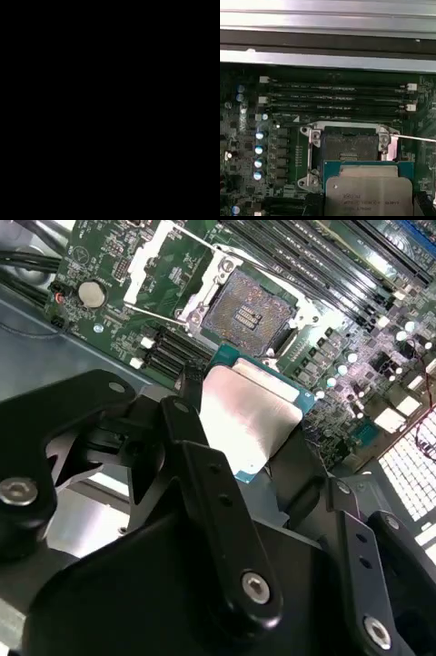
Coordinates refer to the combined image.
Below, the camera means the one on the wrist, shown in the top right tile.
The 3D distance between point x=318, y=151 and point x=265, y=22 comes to 155 mm.
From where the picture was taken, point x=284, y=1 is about 343 mm away.
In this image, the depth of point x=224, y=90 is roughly 330 mm.
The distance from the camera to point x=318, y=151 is 323 mm.
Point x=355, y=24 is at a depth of 338 mm.
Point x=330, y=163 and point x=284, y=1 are 243 mm apart.
